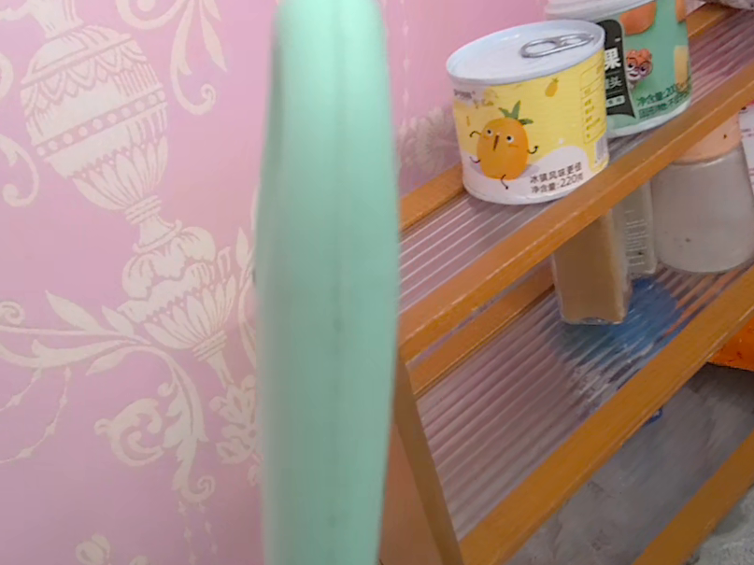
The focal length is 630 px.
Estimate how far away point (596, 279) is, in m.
0.415
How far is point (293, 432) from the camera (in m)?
0.060
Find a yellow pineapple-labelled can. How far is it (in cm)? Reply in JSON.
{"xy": [525, 77], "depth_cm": 28.2}
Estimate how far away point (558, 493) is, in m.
0.332
